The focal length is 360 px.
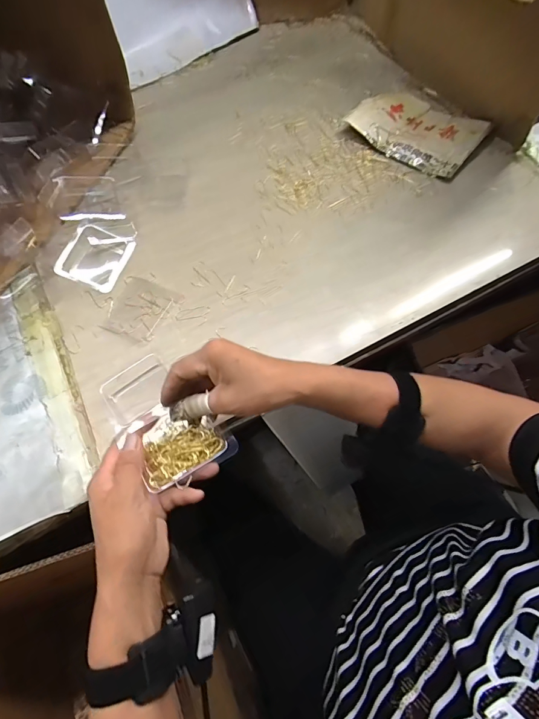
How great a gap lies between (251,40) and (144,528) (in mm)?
929

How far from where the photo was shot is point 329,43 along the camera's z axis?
2.421 feet

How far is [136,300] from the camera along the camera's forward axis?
49.5cm

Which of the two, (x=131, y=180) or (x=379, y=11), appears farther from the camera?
(x=379, y=11)

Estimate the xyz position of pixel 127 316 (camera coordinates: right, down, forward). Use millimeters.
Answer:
(-190, -58, 486)

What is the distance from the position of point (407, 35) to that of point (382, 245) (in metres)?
0.477

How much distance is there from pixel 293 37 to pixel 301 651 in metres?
1.118

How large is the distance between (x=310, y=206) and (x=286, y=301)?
6.95 inches

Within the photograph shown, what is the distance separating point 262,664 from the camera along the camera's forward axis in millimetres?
530

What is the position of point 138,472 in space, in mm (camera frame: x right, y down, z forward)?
(-109, 94, 301)

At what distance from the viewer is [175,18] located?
70.3 cm

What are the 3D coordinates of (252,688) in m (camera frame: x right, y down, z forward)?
(-0.024, 0.467, 0.515)

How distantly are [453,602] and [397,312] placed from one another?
31.1 centimetres

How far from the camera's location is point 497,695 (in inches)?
8.21

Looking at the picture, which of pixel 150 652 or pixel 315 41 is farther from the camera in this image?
pixel 315 41

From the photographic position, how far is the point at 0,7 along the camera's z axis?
507 mm

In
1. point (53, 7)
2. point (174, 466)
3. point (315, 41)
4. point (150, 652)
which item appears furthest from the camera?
point (315, 41)

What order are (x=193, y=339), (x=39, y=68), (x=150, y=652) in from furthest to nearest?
(x=39, y=68) → (x=193, y=339) → (x=150, y=652)

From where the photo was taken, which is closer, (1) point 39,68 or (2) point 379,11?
(1) point 39,68

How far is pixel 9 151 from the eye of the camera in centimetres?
53.7

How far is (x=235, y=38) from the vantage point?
756 mm

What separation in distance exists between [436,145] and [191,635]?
722mm

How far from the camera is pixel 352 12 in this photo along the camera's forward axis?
761 millimetres
